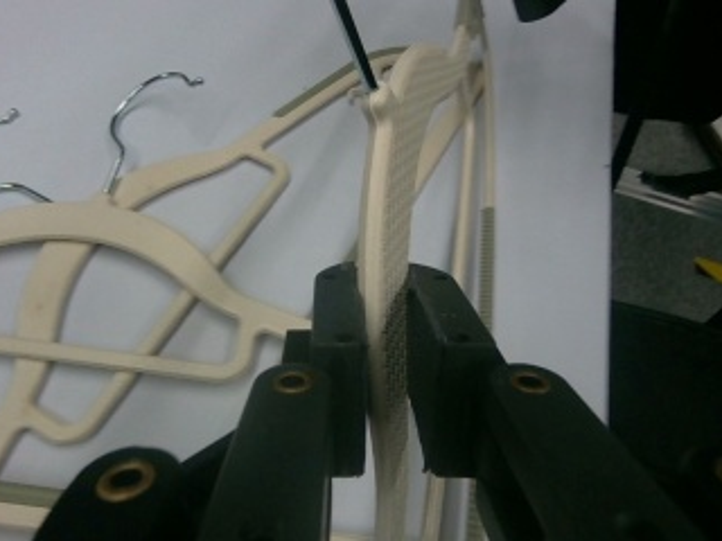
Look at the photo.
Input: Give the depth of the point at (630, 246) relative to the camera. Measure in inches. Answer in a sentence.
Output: It's roughly 42 in from the lens.
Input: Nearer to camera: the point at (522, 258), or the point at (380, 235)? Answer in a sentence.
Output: The point at (380, 235) is closest.
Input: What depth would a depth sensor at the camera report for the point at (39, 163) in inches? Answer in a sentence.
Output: I'd estimate 9 in.
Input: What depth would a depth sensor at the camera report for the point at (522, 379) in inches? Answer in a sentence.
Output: Its depth is about 3 in.
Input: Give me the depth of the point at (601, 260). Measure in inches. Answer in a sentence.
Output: Its depth is about 10 in.
